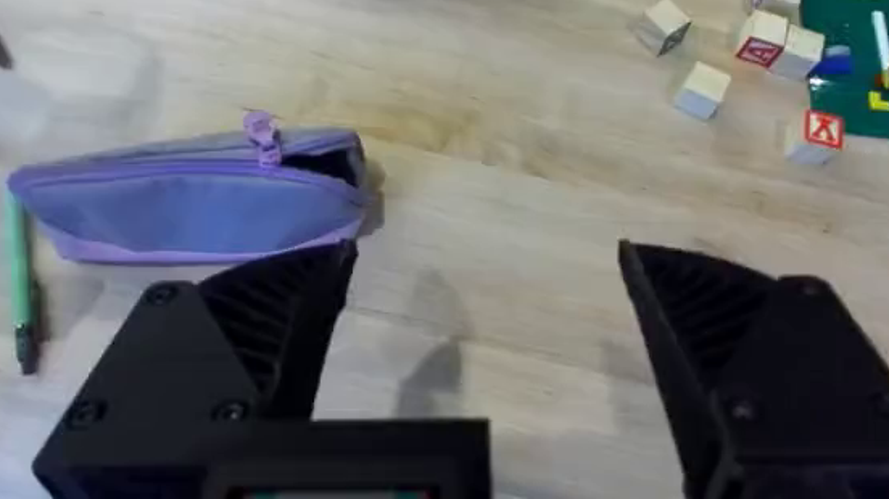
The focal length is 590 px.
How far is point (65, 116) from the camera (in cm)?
46.4
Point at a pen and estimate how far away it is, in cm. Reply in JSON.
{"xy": [20, 282], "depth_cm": 40.6}
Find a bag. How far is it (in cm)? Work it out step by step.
Location: (186, 210)
Opposite edges: (43, 228), (362, 163)
Apparent size = √((362 - 43)² + (228 - 163)²) = 326 px
Actual size ≈ 22.3 cm
Depth = focal length × actual size / apparent size = 590 × 22.3 / 326 = 40.4 cm
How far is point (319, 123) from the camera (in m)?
0.473
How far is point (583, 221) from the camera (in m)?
0.454
